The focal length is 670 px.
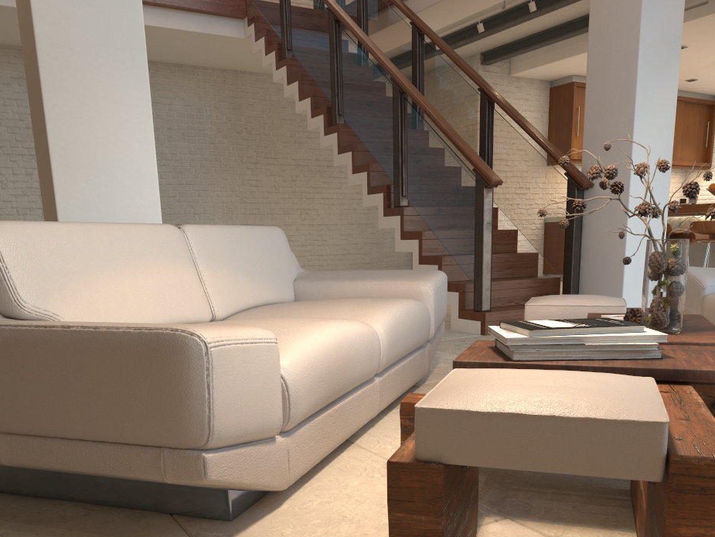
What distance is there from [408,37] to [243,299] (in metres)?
4.89

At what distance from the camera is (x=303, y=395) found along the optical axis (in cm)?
174

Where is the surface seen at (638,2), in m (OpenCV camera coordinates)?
(1.87, -1.72, 4.88)

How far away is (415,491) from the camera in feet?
3.67

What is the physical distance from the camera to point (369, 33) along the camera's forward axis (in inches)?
301

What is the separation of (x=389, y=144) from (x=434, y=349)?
2855 millimetres

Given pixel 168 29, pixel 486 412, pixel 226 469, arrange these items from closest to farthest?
pixel 486 412, pixel 226 469, pixel 168 29

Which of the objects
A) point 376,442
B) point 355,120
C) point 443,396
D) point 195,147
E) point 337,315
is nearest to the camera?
point 443,396

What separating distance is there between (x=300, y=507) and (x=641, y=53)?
4312 millimetres

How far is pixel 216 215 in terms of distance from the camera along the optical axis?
31.0ft

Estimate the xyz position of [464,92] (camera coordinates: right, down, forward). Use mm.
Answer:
(944, -1515, 6356)

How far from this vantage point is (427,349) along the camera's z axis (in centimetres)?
314

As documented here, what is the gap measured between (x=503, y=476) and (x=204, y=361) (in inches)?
39.6

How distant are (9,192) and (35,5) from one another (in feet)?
19.2

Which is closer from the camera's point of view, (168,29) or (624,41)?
(624,41)

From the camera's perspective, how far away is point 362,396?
227 cm

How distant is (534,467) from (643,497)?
17.6 inches

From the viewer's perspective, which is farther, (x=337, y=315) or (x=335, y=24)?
(x=335, y=24)

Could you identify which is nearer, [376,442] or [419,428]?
[419,428]

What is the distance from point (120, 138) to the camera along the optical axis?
316 cm

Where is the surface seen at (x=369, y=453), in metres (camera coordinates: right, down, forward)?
(0.04, 0.60, 2.14)

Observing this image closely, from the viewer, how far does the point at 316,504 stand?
5.62ft

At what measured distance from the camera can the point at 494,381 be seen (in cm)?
121
